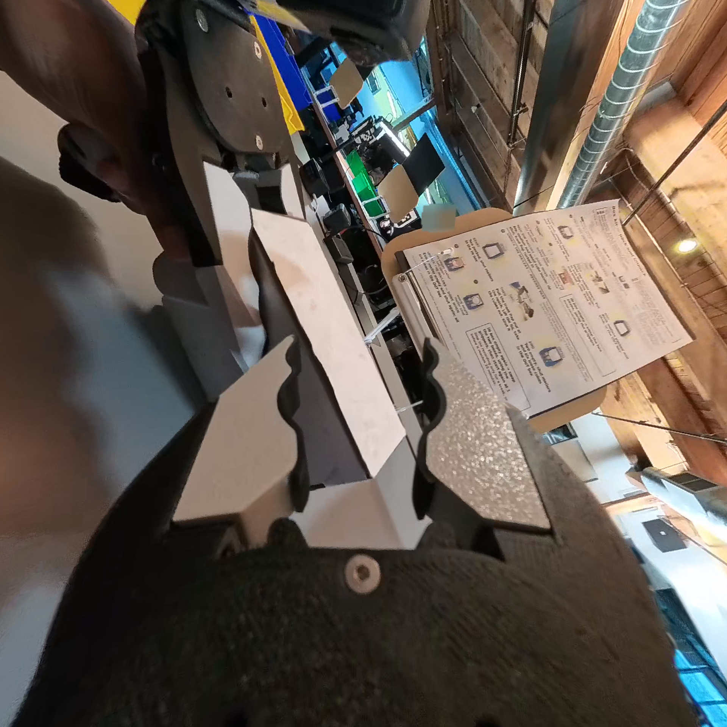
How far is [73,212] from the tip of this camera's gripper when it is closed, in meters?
0.19

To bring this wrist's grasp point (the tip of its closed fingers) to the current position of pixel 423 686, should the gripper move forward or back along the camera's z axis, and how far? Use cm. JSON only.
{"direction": "back", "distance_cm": 11.3}

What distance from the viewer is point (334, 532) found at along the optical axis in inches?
11.02

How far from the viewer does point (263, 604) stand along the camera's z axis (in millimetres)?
46

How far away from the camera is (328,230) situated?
79.2 centimetres

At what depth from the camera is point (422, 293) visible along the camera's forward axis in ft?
1.42

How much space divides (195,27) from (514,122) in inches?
246.30

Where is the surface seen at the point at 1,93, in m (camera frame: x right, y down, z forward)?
(-0.209, -0.156, 0.176)

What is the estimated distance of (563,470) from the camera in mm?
72

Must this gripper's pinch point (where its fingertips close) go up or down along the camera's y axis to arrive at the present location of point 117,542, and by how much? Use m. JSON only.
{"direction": "down", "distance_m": 0.048}

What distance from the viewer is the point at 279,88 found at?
45.9 cm

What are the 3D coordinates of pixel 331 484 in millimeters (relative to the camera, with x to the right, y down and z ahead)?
(-18, 67, 169)

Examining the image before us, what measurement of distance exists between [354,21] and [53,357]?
18.8 cm

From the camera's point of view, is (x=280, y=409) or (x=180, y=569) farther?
(x=280, y=409)

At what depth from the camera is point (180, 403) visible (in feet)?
0.64

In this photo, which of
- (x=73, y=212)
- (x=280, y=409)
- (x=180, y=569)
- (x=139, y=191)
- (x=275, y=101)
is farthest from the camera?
(x=73, y=212)

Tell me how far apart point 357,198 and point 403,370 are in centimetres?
134.9

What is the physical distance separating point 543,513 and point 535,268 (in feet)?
1.61

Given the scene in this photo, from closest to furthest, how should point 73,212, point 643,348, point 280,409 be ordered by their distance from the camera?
point 280,409, point 73,212, point 643,348

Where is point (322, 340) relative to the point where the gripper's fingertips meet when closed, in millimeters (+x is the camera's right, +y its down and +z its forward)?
(-22, 2, 10)

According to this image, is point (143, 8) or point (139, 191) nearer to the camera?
point (143, 8)

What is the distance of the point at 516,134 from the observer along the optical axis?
196.56 inches

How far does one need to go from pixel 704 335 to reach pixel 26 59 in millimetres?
5159

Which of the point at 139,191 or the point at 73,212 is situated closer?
the point at 139,191

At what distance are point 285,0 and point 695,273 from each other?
16.184 ft

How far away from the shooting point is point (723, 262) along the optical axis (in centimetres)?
252.8

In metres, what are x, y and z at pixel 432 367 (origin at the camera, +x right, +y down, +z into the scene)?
(0.026, 0.002, 0.113)
